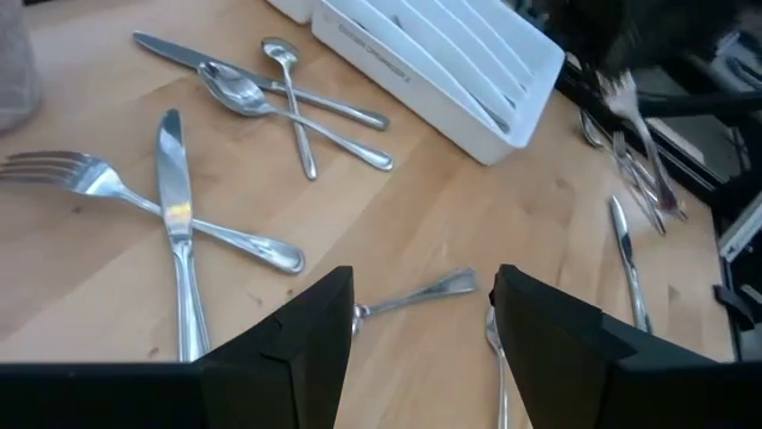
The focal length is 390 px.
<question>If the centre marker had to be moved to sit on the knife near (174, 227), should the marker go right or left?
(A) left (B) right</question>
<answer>A</answer>
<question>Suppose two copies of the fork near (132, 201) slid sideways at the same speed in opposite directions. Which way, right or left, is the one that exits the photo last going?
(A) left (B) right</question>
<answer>B</answer>
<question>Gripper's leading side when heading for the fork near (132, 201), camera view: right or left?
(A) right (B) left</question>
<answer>B</answer>
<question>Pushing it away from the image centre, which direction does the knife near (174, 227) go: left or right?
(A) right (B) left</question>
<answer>B</answer>
